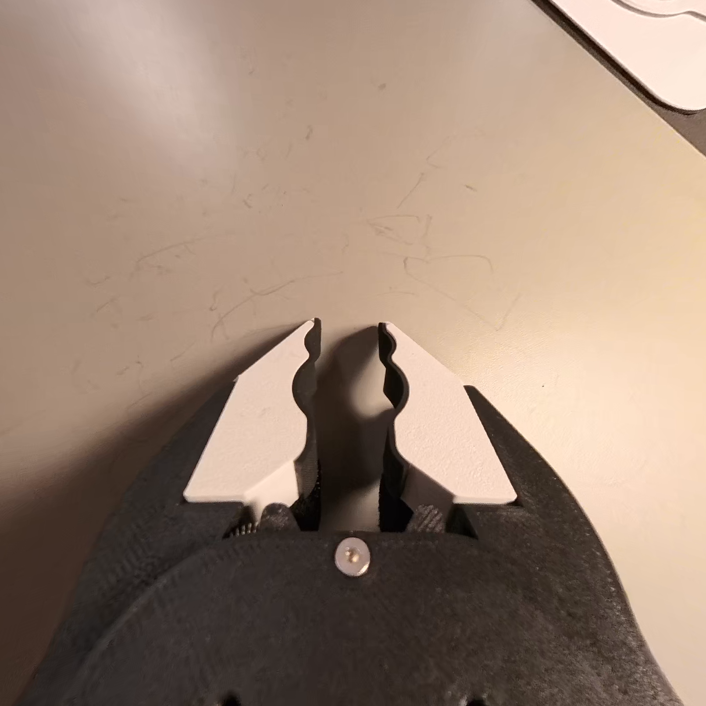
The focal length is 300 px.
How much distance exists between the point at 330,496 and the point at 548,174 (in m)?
0.23

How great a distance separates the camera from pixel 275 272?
162 mm

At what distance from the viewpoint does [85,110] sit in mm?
179

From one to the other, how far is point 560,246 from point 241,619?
21.9 centimetres

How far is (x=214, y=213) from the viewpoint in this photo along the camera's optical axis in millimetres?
168

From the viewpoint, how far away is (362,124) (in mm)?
190

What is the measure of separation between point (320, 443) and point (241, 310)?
0.08 m

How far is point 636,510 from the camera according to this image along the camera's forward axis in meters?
0.14

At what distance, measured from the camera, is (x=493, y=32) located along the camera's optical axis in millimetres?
217

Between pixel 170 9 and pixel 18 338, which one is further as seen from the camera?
pixel 170 9

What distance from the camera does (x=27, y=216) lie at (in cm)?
16.0

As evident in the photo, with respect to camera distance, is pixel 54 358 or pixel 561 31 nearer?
pixel 54 358

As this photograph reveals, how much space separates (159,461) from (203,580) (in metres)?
0.03

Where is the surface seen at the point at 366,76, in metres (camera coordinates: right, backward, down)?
(0.009, -0.200, -0.187)

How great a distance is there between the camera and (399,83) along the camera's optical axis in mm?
200

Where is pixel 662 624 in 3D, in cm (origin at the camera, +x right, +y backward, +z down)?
(13.7, -13.1, 12.0)

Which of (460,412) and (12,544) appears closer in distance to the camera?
(460,412)

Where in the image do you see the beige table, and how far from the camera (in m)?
(267, 153), 0.180 m
